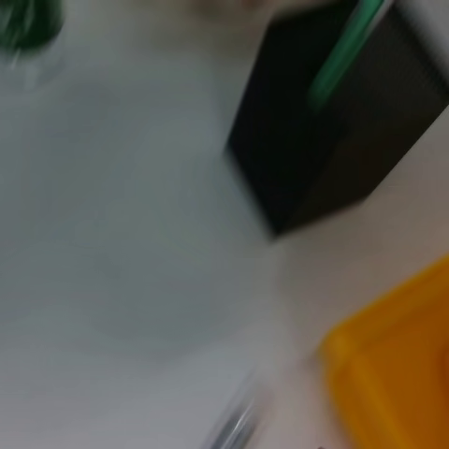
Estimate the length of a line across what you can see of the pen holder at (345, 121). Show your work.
Physical size ≈ 12.7 cm
Edge pixels: (230, 156), (427, 51)
Apparent size = √((427 - 230)² + (156 - 51)²) = 223 px
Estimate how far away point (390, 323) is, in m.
0.301
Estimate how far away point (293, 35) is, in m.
0.276
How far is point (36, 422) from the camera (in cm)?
30.3
